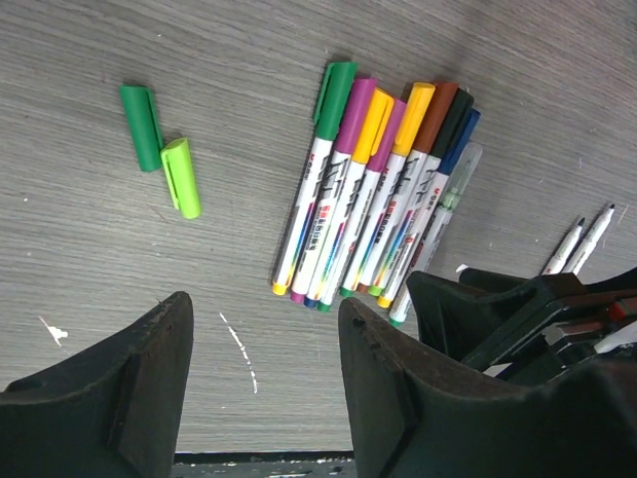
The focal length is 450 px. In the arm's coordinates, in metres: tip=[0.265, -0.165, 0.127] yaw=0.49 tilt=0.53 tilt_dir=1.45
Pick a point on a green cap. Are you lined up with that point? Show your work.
Green cap: at (136, 95)
Spot straight below the gripper: (202, 202)
Offset right in the image: about -0.028 m
Offset up in the image: about 0.057 m
Image right, in the arm's axes = (cos(yaw), sin(yaw)) = (cos(0.49), sin(0.49)) = (0.882, 0.471)
Image up, in the arm's axes = (-sin(yaw), cos(yaw)) = (-0.471, 0.882)
Move = offset right * image right + offset up * image up = -0.028 * (0.882, 0.471) + 0.057 * (-0.471, 0.882) = (-0.052, 0.037) m
New position = tip + move = (0.265, -0.165) + (-0.052, 0.037) = (0.213, -0.128) m
Distance to move = sqrt((-0.052)^2 + 0.037^2) = 0.064 m
Lined up (within 0.02 m)? 0.064 >= 0.02, so no
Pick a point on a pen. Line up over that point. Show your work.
Pen: at (342, 71)
Spot straight below the gripper: (202, 202)
Offset right in the image: about 0.075 m
Offset up in the image: about 0.066 m
Image right, in the arm's axes = (cos(yaw), sin(yaw)) = (cos(0.49), sin(0.49)) = (0.882, 0.471)
Image up, in the arm's axes = (-sin(yaw), cos(yaw)) = (-0.471, 0.882)
Move = offset right * image right + offset up * image up = 0.075 * (0.882, 0.471) + 0.066 * (-0.471, 0.882) = (0.035, 0.094) m
New position = tip + move = (0.265, -0.165) + (0.035, 0.094) = (0.300, -0.071) m
Distance to move = sqrt(0.035^2 + 0.094^2) = 0.100 m
Already lined up (within 0.02 m)? 0.100 >= 0.02, so no
